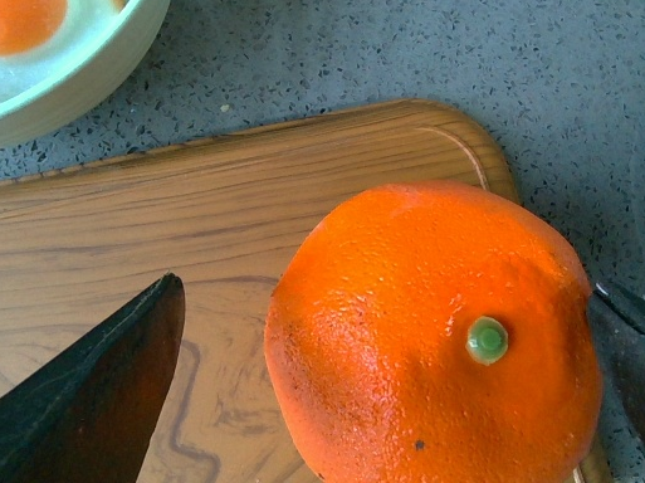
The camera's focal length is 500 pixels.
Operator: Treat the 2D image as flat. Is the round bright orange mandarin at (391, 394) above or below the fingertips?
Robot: The round bright orange mandarin at (391, 394) appears below the fingertips in the 2D image.
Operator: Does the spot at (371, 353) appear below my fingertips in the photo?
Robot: Yes.
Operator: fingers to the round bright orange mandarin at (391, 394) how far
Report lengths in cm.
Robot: Close to 2.0 cm.
